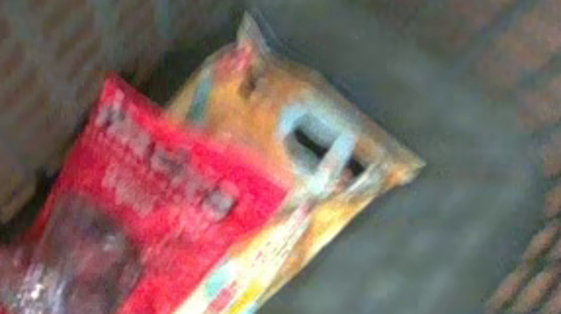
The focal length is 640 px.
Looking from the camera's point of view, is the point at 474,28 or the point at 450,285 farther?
the point at 450,285

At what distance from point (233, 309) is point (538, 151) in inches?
8.02

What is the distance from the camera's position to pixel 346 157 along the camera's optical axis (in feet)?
1.17

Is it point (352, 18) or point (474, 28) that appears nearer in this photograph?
point (474, 28)

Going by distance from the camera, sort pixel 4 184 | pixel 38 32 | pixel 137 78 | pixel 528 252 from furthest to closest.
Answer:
pixel 528 252
pixel 137 78
pixel 4 184
pixel 38 32

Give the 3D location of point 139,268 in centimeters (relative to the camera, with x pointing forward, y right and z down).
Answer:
(31.1, -7.1, 5.6)

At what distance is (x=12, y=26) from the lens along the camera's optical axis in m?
0.21

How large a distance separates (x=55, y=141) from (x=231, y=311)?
0.13 metres

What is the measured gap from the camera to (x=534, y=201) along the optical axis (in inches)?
15.67

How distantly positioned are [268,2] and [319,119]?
94 mm

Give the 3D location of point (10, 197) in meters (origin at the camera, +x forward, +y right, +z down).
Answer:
(0.317, -0.142, 0.022)

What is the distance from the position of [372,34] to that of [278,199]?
0.14 m

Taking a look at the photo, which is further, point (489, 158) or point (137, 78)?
point (489, 158)

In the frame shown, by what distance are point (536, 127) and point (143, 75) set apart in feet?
0.75

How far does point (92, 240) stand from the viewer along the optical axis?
31.0 centimetres

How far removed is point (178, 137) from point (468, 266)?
0.620 feet

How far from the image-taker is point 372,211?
394 millimetres

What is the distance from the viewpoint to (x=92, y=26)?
264mm

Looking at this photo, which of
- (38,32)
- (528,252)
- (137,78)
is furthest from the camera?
(528,252)

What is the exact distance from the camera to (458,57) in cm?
38.8

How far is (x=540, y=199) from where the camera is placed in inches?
15.60

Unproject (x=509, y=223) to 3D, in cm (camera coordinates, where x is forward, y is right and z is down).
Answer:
(39.9, 13.1, 3.9)

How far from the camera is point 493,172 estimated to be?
1.334 feet
